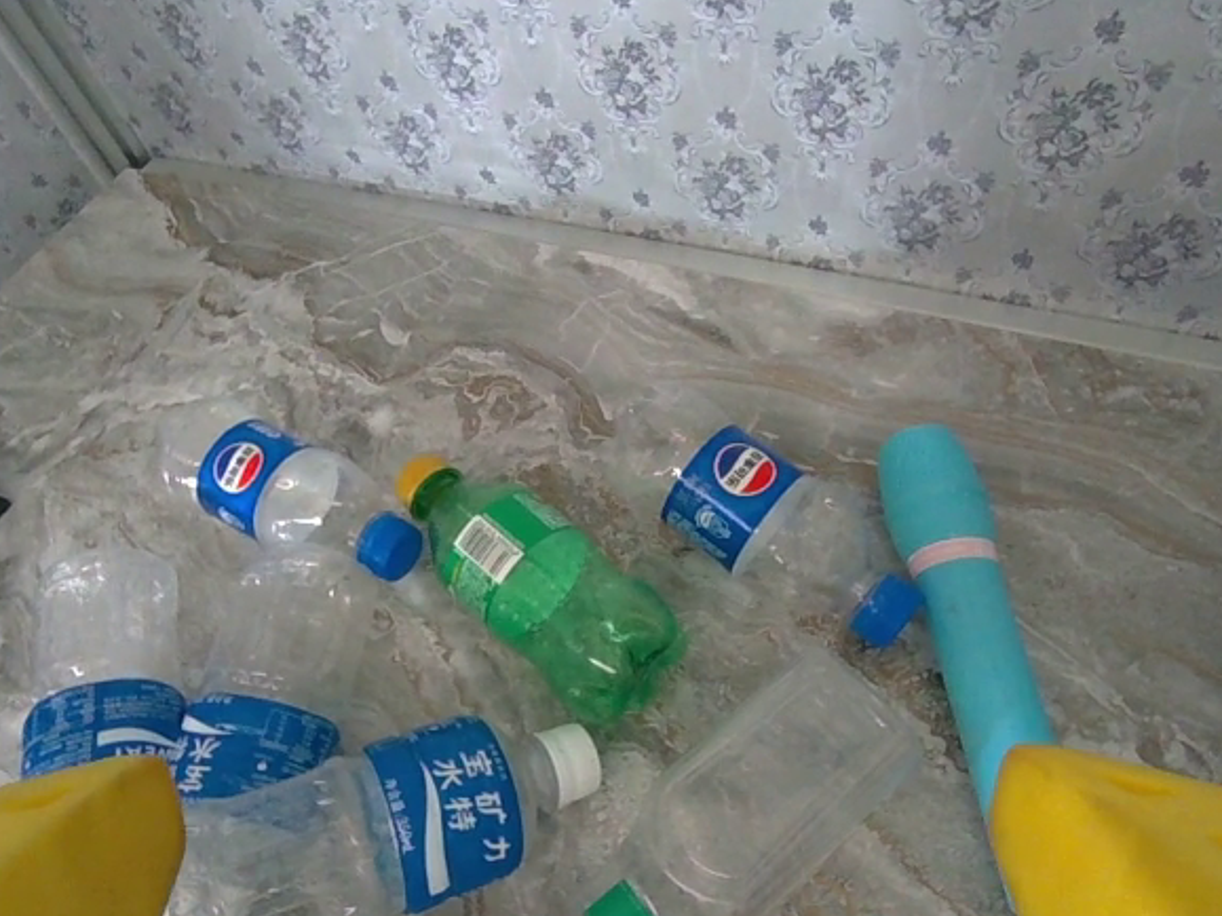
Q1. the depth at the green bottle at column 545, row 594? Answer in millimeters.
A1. approximately 344 mm

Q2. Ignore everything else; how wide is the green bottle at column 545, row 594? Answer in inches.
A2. approximately 2 in

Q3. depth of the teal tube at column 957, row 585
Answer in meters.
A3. approximately 0.34 m

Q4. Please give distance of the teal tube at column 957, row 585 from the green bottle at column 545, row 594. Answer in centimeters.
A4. approximately 17 cm

